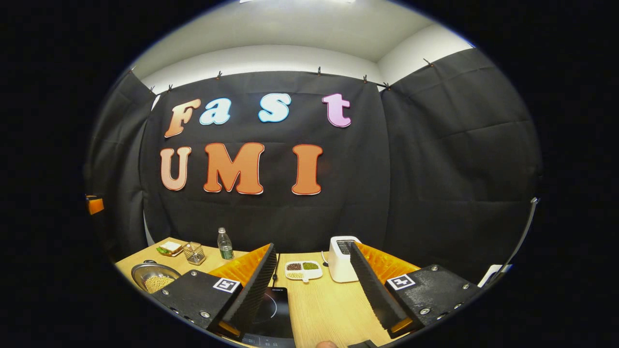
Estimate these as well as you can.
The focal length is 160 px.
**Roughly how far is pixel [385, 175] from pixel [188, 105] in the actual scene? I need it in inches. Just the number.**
60.3

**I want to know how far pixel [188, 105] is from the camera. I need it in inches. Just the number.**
29.6

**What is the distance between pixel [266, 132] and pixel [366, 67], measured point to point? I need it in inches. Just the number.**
48.1

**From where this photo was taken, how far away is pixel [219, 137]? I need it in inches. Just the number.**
31.0

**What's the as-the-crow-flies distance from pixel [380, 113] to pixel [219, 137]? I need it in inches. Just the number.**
43.1

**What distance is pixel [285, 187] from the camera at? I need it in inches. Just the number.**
33.6

